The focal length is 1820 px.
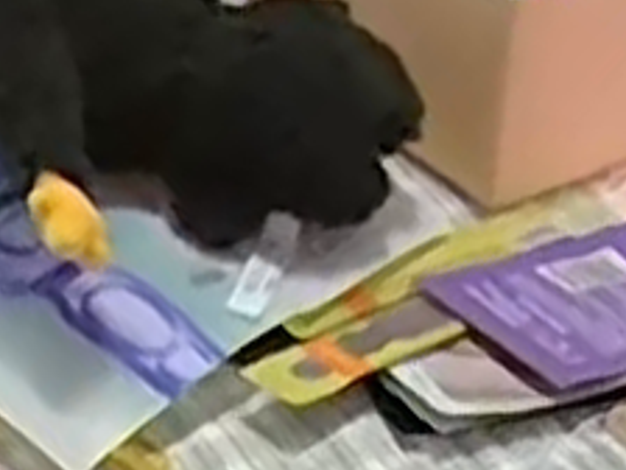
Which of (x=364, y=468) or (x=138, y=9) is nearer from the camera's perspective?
(x=364, y=468)

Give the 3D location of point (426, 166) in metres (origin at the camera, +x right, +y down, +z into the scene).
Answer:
(0.038, -0.023, 0.611)

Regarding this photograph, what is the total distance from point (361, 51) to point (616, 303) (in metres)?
0.105

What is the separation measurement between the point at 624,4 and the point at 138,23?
0.695ft

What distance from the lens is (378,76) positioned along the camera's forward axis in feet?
1.752

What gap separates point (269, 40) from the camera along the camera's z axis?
53.2 centimetres

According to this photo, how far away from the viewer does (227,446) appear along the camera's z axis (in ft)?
1.637

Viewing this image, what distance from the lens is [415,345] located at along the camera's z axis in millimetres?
514

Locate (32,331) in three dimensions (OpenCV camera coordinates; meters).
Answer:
(-0.077, 0.027, 0.504)

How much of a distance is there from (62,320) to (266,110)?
85 millimetres

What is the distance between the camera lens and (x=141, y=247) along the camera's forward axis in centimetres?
52.9

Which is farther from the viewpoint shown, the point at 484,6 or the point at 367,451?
the point at 484,6

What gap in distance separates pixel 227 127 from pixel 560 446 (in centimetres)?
13.4

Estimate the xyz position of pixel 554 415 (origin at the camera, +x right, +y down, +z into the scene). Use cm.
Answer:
(6.8, 5.0, 50.4)

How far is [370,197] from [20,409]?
121 mm

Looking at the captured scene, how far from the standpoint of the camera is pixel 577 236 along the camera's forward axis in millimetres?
585

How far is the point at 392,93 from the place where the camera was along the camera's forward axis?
1.758 ft

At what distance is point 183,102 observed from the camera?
0.535 meters

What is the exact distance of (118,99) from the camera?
0.542 metres

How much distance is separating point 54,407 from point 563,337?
0.145 metres
